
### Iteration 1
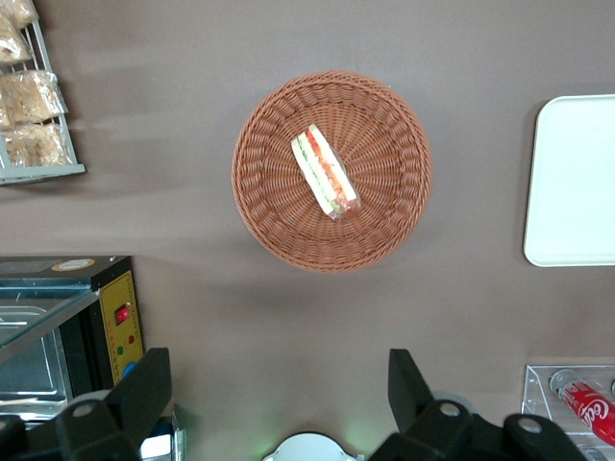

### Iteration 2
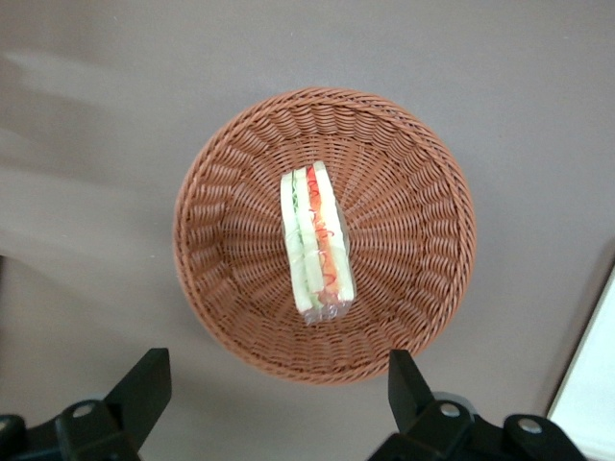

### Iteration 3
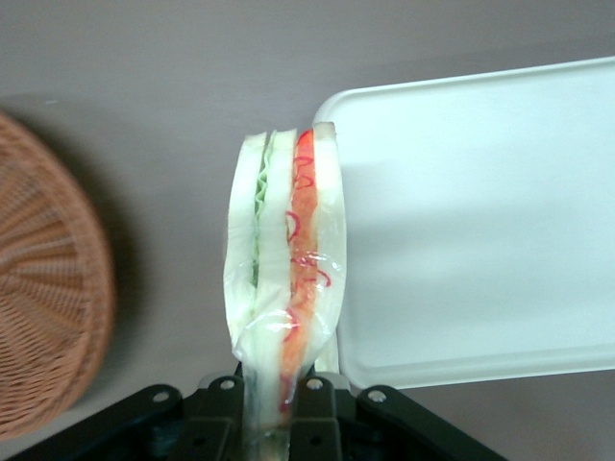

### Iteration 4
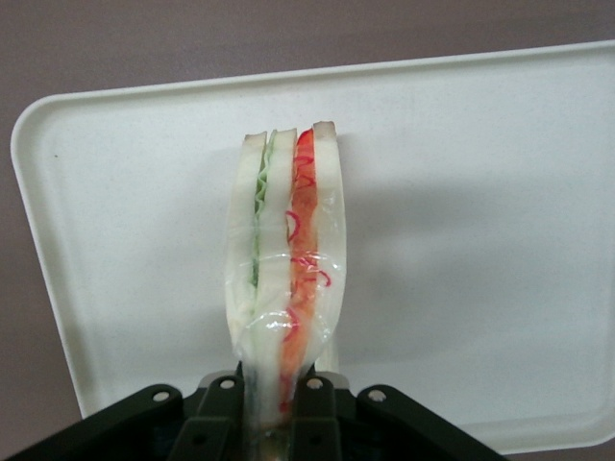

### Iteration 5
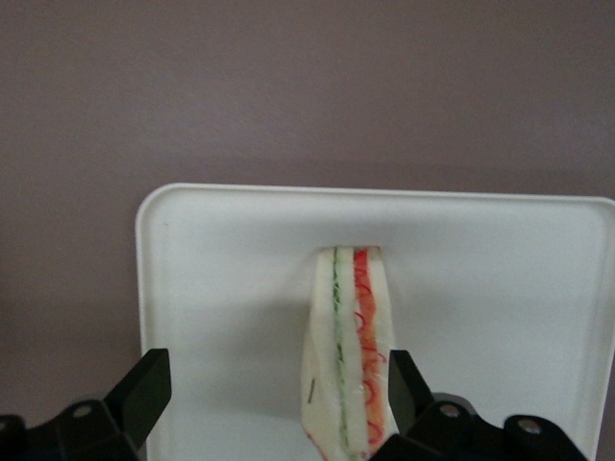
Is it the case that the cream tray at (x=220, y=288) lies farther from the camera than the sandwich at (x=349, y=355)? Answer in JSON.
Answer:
{"estimate": true}
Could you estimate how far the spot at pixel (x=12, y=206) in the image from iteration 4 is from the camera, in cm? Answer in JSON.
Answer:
{"estimate_cm": 23.0}
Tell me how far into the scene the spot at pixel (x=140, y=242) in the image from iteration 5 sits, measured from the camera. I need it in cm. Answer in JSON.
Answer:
{"estimate_cm": 27.5}
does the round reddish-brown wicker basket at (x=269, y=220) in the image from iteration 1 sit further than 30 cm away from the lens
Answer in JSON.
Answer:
{"estimate": true}
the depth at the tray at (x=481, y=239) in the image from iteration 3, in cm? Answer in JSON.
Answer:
{"estimate_cm": 32.4}
